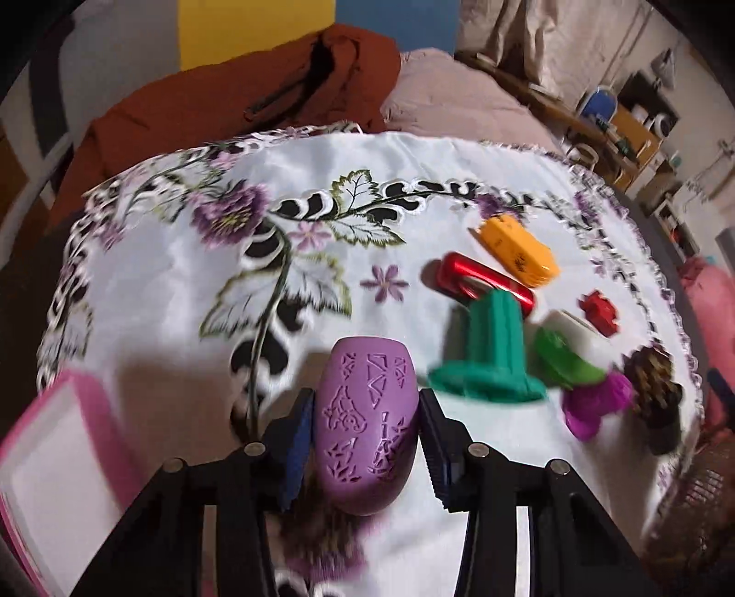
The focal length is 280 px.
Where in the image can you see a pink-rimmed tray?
[55, 440]

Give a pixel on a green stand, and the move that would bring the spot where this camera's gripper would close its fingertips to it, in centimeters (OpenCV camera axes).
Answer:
(494,352), offset (6.5, -1.9, 0.1)

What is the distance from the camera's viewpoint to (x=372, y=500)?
0.089 meters

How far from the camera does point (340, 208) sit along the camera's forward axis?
0.645 ft

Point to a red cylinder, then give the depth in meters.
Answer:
[483, 280], 0.166 meters

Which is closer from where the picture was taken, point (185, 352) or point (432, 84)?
point (185, 352)

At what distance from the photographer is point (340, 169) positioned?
21.7 centimetres

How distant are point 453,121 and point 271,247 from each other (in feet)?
1.317

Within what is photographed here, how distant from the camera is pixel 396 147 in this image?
25.0 cm

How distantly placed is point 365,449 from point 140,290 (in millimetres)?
176

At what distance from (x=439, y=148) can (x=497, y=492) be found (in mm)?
317

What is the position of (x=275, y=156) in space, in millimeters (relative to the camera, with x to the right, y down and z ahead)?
(-81, -149, 215)

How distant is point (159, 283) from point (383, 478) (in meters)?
0.177

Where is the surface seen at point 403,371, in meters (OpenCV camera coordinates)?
(0.015, 0.020, 0.110)

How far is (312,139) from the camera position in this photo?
0.773 feet

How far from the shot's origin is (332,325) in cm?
15.6

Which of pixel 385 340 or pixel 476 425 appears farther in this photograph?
pixel 476 425

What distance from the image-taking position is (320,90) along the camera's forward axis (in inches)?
13.12

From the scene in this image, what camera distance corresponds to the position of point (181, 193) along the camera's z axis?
0.186m

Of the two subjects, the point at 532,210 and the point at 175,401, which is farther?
the point at 532,210
